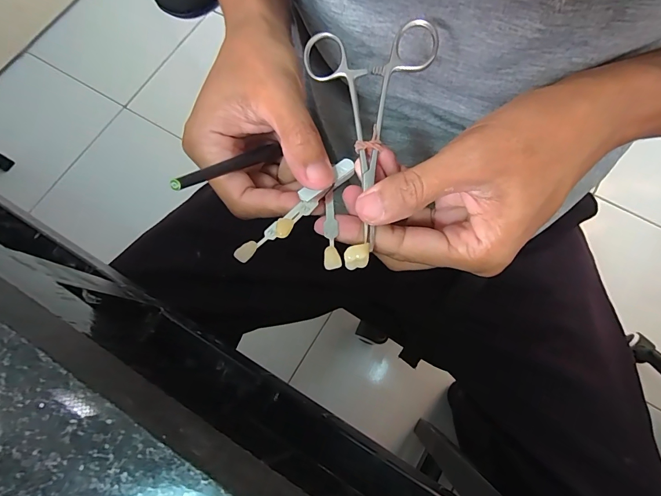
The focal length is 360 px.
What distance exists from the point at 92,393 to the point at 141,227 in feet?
4.210

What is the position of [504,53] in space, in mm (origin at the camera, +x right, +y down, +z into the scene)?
(96, -107, 196)

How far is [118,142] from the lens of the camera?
1.131 m

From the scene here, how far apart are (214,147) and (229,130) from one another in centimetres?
1.2

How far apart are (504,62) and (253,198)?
0.159 meters

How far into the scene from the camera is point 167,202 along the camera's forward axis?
129.7cm

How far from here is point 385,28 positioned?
0.759 feet

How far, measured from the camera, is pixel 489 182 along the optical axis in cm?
15.6

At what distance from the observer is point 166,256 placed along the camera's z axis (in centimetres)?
40.4

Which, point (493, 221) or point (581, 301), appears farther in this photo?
point (581, 301)

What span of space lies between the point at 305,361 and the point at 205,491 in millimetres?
752

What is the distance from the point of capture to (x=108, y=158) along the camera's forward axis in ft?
3.663

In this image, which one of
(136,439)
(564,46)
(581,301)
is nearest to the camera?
(136,439)

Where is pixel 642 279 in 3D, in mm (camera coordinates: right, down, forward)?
(868, 87, 960)

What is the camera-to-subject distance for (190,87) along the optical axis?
1295 millimetres

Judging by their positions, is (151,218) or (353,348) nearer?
(353,348)

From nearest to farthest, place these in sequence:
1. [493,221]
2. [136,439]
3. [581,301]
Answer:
1. [136,439]
2. [493,221]
3. [581,301]

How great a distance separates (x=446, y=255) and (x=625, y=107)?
99mm

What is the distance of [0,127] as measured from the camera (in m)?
1.088

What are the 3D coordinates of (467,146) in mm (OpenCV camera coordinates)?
(58, -43, 153)

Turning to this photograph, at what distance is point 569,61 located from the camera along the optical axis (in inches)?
7.53

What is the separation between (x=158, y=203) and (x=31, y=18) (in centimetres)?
61.0

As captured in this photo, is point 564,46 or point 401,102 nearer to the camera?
point 564,46
